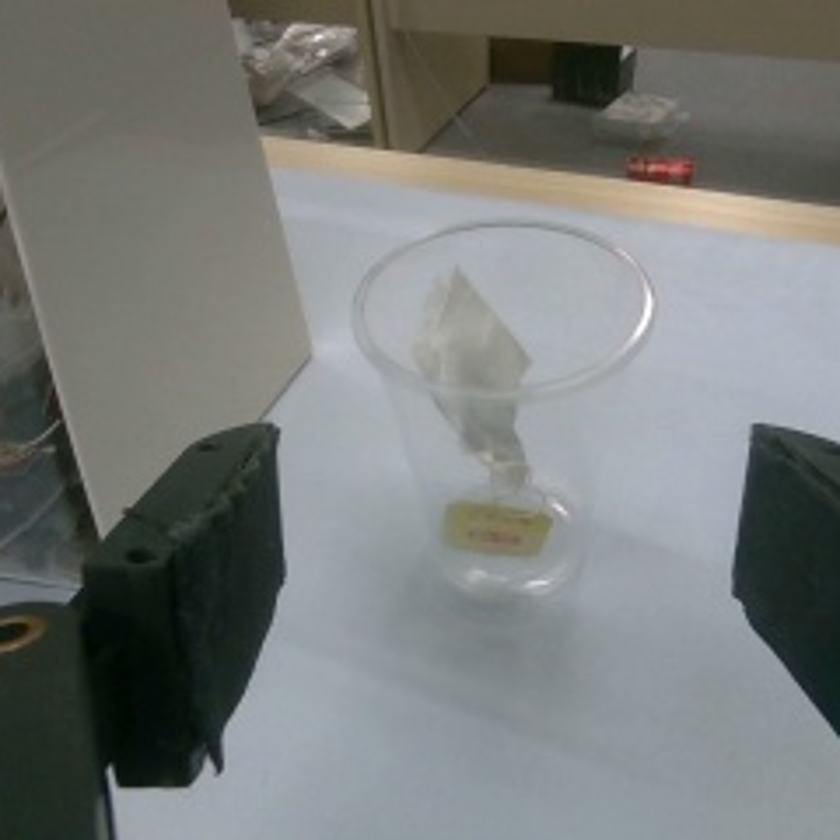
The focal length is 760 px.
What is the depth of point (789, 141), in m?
1.743
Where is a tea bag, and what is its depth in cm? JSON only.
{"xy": [470, 355], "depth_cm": 20.8}
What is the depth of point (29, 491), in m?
0.212
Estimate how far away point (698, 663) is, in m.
0.210
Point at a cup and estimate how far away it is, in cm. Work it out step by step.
Position in the image: (505, 306)
Endpoints: (434, 556), (528, 223)
Apparent size = √((528 − 434)² + (556 − 223)²) = 346 px
Physical size ≈ 9.9 cm
Depth = focal length × physical size / apparent size = 760 × 9.9 / 346 = 21.7 cm
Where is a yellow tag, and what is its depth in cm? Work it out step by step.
Position in the image: (488, 530)
Endpoints: (444, 523), (545, 535)
Apparent size = √((545 − 444)² + (535 − 523)²) = 102 px
Physical size ≈ 2.7 cm
Depth = focal length × physical size / apparent size = 760 × 2.7 / 102 = 20.1 cm
